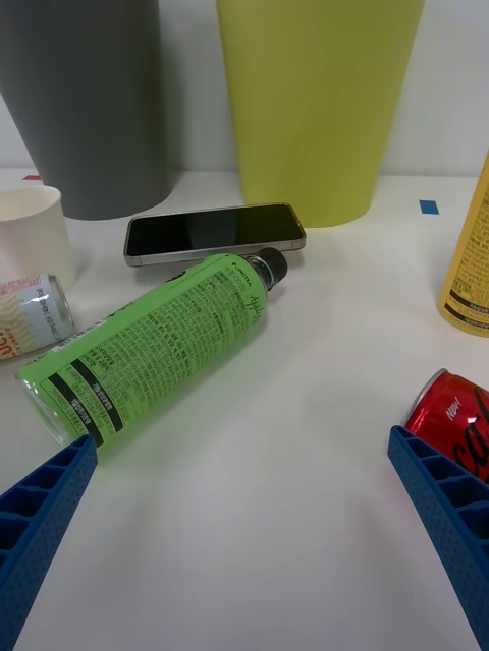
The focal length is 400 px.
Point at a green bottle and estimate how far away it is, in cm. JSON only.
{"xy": [153, 351], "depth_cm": 22.9}
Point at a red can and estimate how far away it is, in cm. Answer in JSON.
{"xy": [454, 412], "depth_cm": 19.1}
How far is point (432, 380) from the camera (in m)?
0.206
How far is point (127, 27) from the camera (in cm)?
38.1
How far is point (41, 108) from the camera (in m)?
0.401
